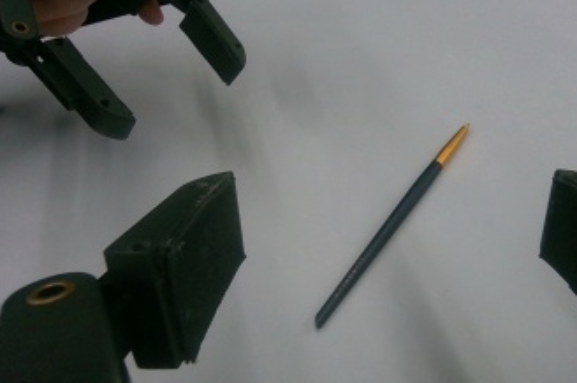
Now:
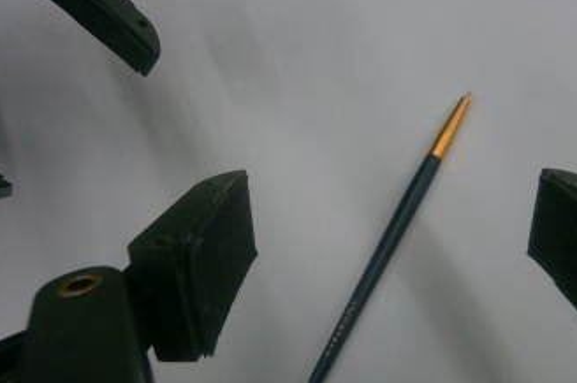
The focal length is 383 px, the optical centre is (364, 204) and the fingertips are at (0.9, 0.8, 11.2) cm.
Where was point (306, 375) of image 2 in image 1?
[313, 313]
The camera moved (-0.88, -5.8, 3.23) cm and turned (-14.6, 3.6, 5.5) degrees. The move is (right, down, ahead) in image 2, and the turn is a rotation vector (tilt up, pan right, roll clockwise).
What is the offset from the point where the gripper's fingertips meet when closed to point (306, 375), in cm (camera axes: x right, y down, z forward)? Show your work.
In image 1: (313, 313)
Lens distortion: small
Corrected for the turn = (313, 313) rotated by (14.6, -3.6, -5.5) degrees = (297, 219)
Disparity in y = 219 - 375 = -156 px
Pixels from centre = 219 - 204 = 15 px
Depth = (focal length · move down - pixels from centre · move ahead) / disparity = (383 · (-5.8) - 15 · 3.23) / (-156) = (-2221.4 - 48.45) / (-156) = -2269.85 / (-156) = 14.6 cm
Right of the camera = (x - centre x) · depth / focal length = (306 - 364) · 14.6 / 383 = -2.2 cm
Down from the camera = (y - centre y) · depth / focal length = (375 - 204) · 14.6 / 383 = 6.5 cm
Offset = (right, down, depth) - fingertips = (-2.2, 6.5, 14.6) - (0.9, 0.8, 11.2) = (-3.1, 5.7, 3.4) cm
Is that point where the fingertips would close? no
